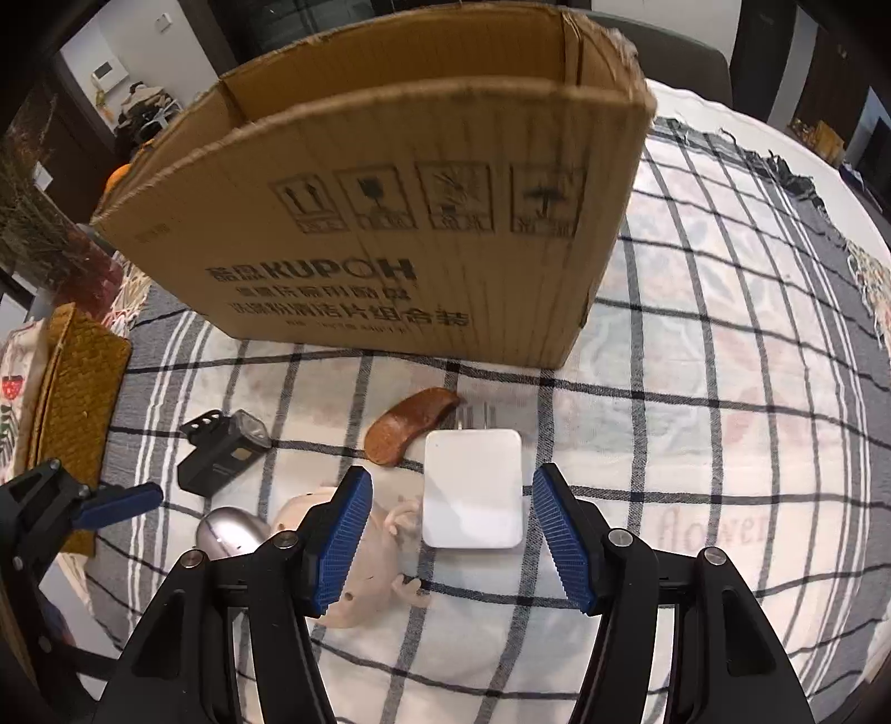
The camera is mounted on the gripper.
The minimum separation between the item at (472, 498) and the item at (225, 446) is 9.9 cm.
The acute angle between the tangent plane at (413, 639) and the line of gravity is 90 deg.
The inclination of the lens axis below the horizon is 65 deg.
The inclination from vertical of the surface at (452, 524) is 88 deg.
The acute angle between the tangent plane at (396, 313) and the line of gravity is 2 deg.
